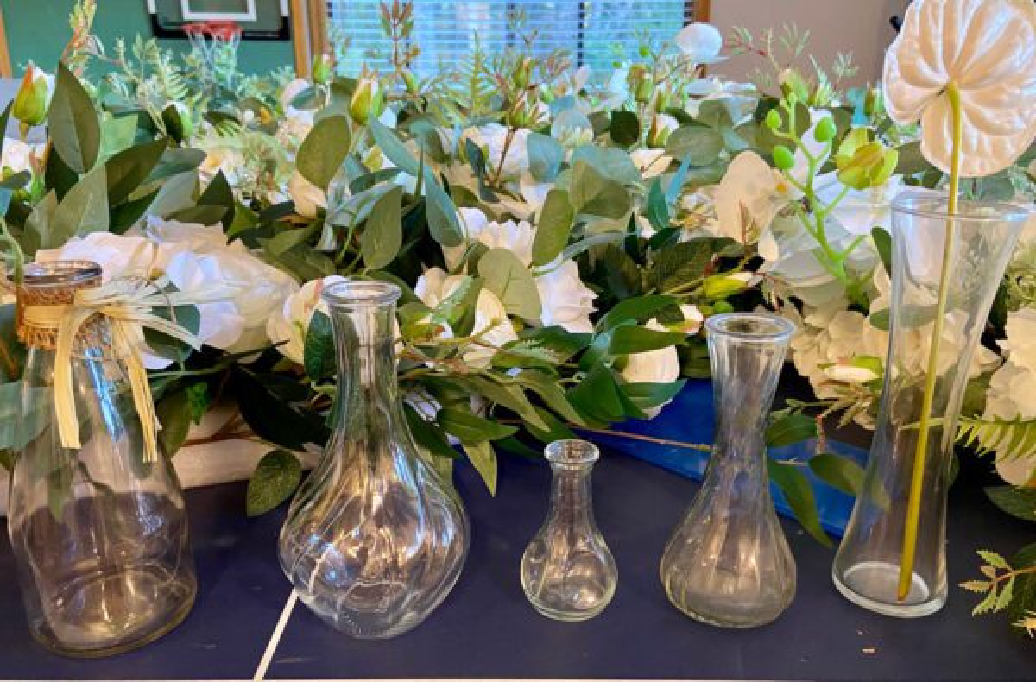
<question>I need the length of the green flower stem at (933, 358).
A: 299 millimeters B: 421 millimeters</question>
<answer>A</answer>
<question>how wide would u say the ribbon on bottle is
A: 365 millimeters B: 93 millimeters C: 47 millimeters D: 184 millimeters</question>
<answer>B</answer>
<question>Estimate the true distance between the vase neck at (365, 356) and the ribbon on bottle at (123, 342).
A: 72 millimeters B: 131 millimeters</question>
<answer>B</answer>
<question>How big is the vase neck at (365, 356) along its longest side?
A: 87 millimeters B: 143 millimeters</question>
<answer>A</answer>
